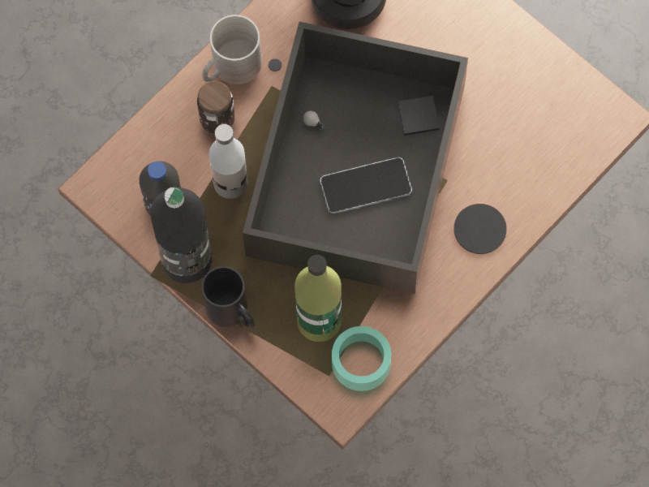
How far is the bottle at pixel (228, 164) from where the picture was taken in feet? Round it.
Answer:
~13 ft
Along the viewing direction, how far away is the mug at pixel (225, 298) in feet? Round it.
Answer:
~13 ft
What's the range from the camera to the jar at pixel (215, 105) in feet? Round it.
Answer:
~13 ft
From this vantage point, how far off is the point at (113, 221) in feet? Round it.
Answer:
~13 ft
What's the distance to the point at (351, 19) from the camera position in feet? Round it.
Answer:
~13 ft
Tell me how far into the scene the point at (450, 126) sits, measured from the camera. Report lengths in feet. Round it.
Answer:
~13 ft
